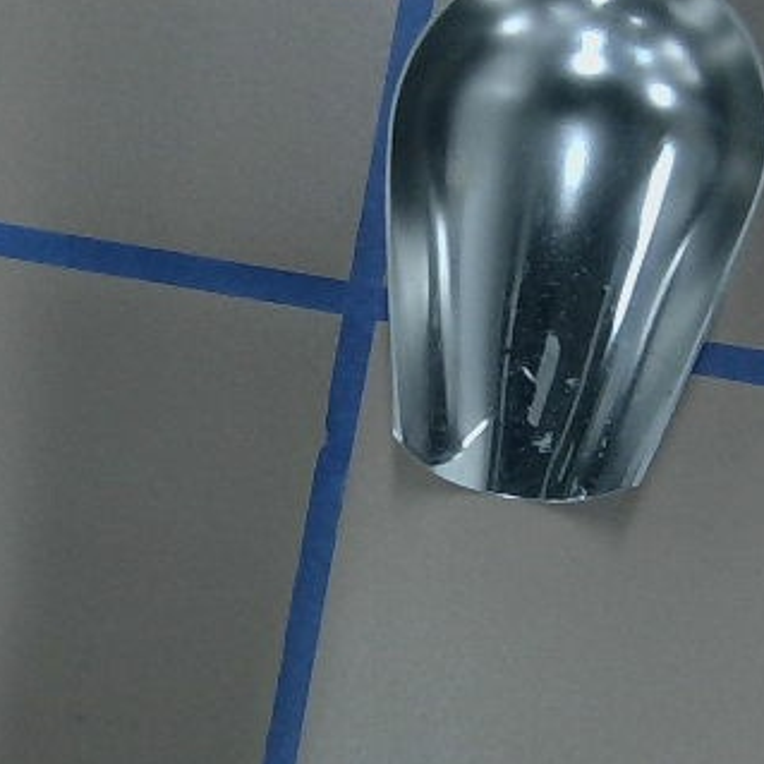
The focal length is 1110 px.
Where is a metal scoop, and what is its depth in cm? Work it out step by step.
Pixel: (573, 214)
Edge pixels: (394, 108), (742, 239)
Span in the image = √((742 - 394)² + (239 - 108)²) = 372 px
Real span ≈ 9.8 cm
Depth = focal length · real span / span in the image = 1110 · 9.8 / 372 = 29.2 cm
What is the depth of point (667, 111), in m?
0.28
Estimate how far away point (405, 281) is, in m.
0.30
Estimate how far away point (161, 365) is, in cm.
33.3
